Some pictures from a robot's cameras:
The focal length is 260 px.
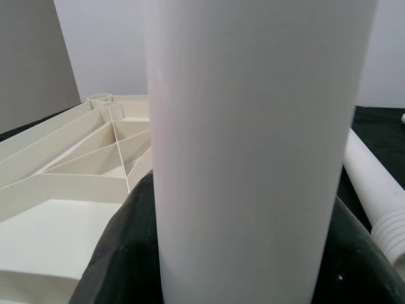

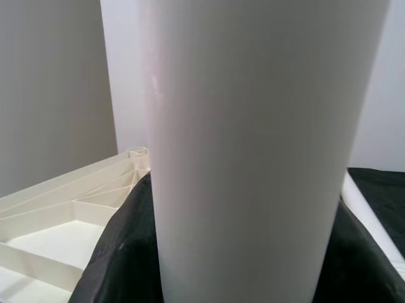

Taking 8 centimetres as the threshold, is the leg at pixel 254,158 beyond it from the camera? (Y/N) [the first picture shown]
N
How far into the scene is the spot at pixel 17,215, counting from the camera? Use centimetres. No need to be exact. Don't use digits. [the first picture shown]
Twenty-seven centimetres
